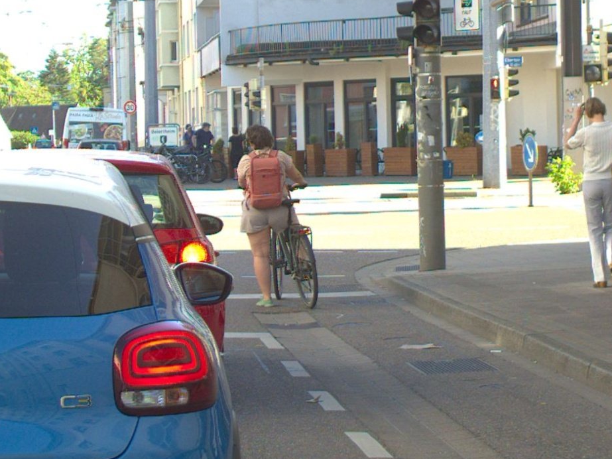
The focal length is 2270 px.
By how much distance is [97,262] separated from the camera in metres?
5.74

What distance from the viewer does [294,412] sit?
13011 mm

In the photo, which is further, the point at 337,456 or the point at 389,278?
the point at 389,278

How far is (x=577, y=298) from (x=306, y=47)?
51.2 meters

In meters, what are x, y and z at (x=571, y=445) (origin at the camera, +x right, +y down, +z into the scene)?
(1.34, 1.08, 11.51)

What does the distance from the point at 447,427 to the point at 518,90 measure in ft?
154

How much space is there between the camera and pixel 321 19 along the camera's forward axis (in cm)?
7449

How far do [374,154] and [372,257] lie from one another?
4040 cm

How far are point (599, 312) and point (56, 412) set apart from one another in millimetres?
12476

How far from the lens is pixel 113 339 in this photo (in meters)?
5.65

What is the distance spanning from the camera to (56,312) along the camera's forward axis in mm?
5447

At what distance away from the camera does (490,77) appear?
69.1m

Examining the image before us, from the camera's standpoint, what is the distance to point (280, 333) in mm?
18641

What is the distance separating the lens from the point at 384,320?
64.4 feet

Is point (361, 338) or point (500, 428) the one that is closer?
point (500, 428)

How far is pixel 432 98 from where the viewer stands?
70.7 metres

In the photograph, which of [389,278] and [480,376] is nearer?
[480,376]

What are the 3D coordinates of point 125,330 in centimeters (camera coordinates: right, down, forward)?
(-44, 25, 557)

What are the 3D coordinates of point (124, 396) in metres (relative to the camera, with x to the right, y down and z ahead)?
(-0.44, 0.41, 5.56)

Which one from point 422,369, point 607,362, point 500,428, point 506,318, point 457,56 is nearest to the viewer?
point 500,428

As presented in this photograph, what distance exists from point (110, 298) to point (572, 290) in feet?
48.0

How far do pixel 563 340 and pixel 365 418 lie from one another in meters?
3.25

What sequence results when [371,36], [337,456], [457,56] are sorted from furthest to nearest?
[371,36]
[457,56]
[337,456]
